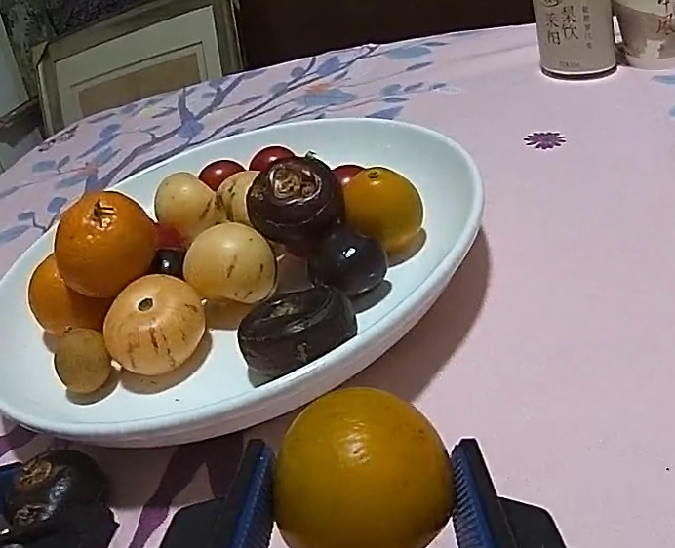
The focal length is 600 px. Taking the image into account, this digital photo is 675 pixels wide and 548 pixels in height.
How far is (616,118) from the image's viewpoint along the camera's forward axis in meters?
0.360

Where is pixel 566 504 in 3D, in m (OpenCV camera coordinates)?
(0.066, 0.067, 0.157)

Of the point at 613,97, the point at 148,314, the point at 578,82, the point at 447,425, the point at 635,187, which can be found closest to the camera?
the point at 447,425

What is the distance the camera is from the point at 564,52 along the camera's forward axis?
431 millimetres

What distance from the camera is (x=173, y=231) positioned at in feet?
0.976

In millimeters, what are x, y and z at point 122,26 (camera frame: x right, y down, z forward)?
(-561, -645, 1398)

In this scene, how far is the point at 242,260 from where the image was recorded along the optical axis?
9.58 inches

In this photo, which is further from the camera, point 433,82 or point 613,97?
point 433,82

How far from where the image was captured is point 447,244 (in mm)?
246

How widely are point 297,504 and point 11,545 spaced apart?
0.101 metres

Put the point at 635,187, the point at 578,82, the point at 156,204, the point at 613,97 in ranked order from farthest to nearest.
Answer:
the point at 578,82 > the point at 613,97 > the point at 156,204 > the point at 635,187

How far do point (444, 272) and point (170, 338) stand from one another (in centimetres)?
10.8

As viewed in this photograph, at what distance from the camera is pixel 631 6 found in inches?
15.82

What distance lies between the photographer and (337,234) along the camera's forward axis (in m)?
0.244

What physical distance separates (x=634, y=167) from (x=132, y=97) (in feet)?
4.611

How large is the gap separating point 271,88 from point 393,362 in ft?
1.440

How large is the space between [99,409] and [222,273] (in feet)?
0.253

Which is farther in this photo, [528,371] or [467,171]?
[467,171]

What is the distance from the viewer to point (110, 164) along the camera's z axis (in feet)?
1.723

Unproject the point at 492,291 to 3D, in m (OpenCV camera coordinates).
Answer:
(0.065, 0.007, 0.247)

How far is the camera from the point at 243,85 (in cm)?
62.8

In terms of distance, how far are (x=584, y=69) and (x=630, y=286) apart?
0.278 meters
